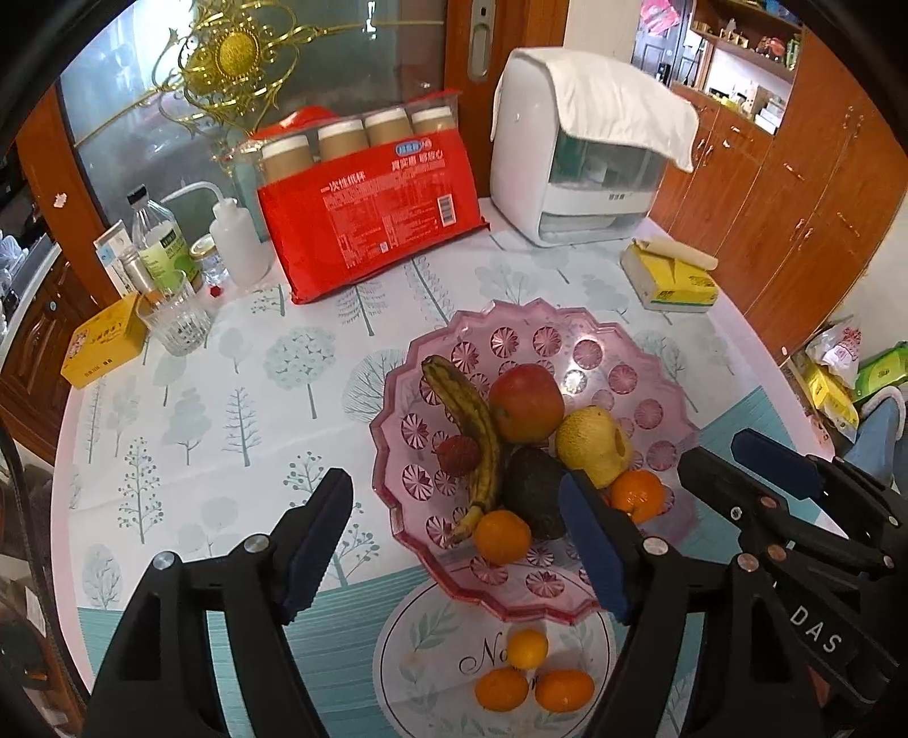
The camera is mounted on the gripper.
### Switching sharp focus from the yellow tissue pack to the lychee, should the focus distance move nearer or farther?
nearer

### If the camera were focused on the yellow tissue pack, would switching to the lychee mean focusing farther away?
no

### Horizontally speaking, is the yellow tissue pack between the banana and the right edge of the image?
yes

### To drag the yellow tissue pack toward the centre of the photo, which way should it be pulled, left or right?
left

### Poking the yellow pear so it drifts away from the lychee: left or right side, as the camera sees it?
left

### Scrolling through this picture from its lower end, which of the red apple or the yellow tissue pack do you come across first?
the red apple

